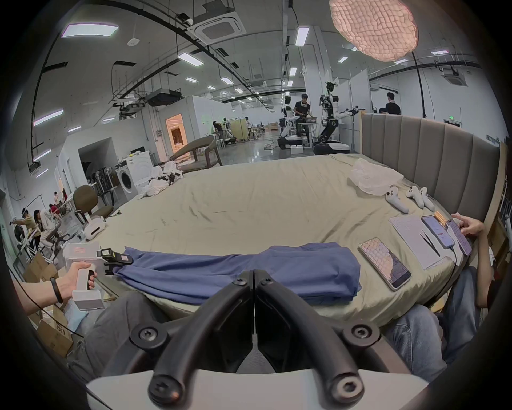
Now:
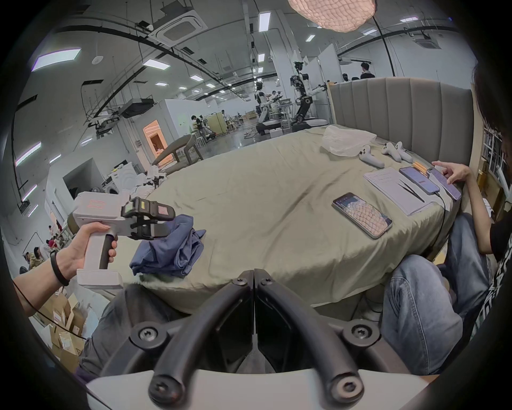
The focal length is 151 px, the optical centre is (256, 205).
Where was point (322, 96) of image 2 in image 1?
[348, 121]
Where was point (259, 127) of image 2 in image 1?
[280, 140]
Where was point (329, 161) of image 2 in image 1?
[356, 197]
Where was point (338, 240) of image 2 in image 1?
[361, 288]
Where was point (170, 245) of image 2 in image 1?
moved
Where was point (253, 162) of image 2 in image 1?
[277, 182]
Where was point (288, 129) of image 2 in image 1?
[310, 148]
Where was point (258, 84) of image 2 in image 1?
[287, 98]
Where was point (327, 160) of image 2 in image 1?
[354, 195]
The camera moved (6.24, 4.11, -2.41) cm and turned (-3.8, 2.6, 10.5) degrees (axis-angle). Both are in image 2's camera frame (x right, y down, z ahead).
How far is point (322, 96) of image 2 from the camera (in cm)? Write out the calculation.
Match in image 1: (348, 121)
Lens distortion: too large to triangulate
Estimated depth ≈ 288.8 cm
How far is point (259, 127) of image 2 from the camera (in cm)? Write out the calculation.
Match in image 1: (280, 140)
Lens distortion: too large to triangulate
Estimated depth ≈ 393.9 cm
